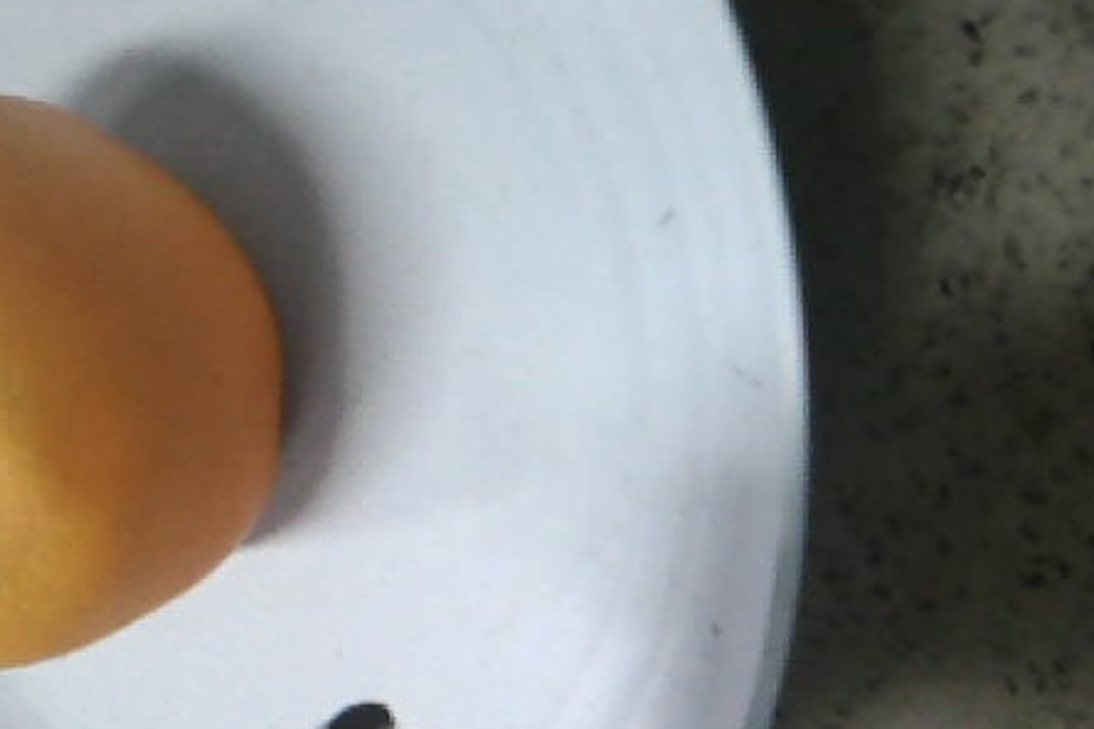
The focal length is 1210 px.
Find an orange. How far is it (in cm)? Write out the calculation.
Location: (114, 368)
Edges: (114, 141), (114, 629)
Apparent span = 629 − 141 = 488 px
Real span ≈ 6.2 cm
Distance = focal length × real span ÷ apparent span = 1210 × 6.2 ÷ 488 = 15.4 cm
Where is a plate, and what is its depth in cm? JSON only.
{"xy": [466, 112], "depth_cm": 16.4}
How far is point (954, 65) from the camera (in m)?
0.14
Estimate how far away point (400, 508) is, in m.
0.18
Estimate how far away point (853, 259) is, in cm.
15.0
